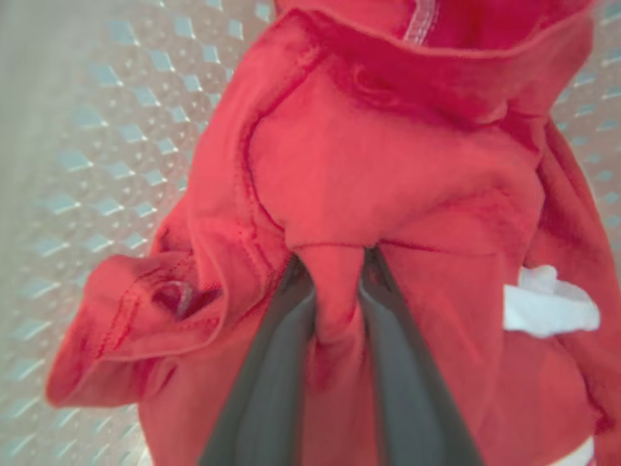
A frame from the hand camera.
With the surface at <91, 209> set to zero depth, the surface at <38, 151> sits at -22mm.
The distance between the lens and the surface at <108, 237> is 127mm.
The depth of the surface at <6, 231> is 95mm.
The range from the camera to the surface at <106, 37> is 94mm.
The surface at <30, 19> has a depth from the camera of 79mm.
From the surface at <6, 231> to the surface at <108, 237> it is 34mm.
